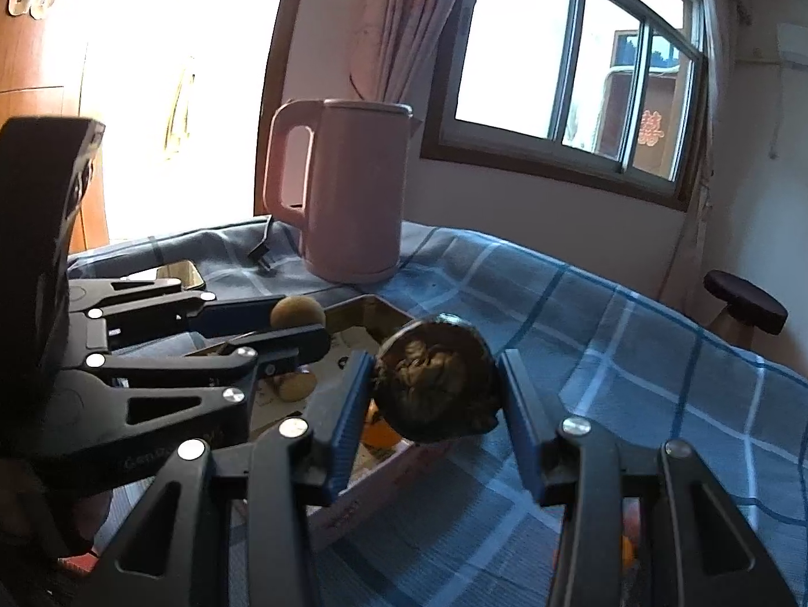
Moving the dark wrinkled fruit near (437, 387) only sideways to close the gap with the brown fruit near (297, 313), does it go left or right?
A. right
B. left
Answer: B.
If a cover slid in from the right edge of the image, would the dark wrinkled fruit near (437, 387) be hidden before or after the brown fruit near (297, 313)?
A. before
B. after
Answer: A.
